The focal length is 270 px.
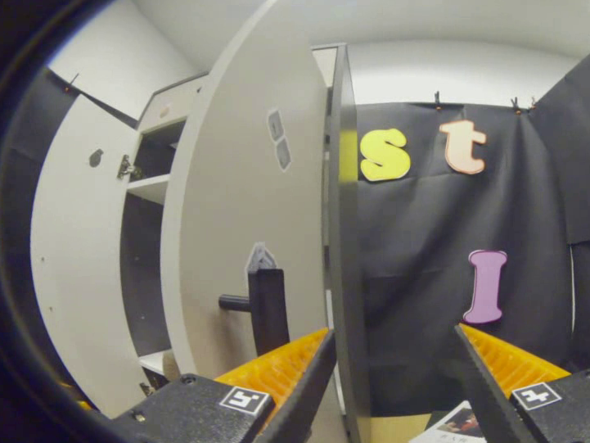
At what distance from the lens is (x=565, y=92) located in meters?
0.46

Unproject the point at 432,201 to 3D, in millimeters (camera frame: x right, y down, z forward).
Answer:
(458, -79, 797)

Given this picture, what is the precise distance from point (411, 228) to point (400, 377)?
61.7 centimetres

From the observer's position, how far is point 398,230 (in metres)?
0.83

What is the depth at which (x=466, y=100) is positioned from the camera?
34.12 inches

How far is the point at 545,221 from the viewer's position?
0.60m

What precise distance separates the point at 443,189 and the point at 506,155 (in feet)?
1.05

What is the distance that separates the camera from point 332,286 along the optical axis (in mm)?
313

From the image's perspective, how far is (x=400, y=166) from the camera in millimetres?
881

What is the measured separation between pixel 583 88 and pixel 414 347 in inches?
49.04

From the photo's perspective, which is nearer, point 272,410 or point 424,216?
point 272,410

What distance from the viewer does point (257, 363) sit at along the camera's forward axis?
10.9cm

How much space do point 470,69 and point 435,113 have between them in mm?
482

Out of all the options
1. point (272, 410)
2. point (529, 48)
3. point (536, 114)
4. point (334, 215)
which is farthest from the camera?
point (529, 48)

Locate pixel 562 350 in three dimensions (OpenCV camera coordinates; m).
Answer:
(0.910, 0.564, 0.461)

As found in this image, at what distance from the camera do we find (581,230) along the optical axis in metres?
0.47

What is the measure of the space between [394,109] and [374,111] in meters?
0.08

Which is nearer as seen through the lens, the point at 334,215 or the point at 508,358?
the point at 508,358

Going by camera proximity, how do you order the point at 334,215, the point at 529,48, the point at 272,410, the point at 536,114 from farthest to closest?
1. the point at 529,48
2. the point at 536,114
3. the point at 334,215
4. the point at 272,410

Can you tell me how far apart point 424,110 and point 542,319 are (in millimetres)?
1053

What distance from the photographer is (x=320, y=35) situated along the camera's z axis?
135.0cm

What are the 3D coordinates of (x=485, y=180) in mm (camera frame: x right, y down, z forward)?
(656, -175, 737)

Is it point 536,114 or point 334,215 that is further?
point 536,114
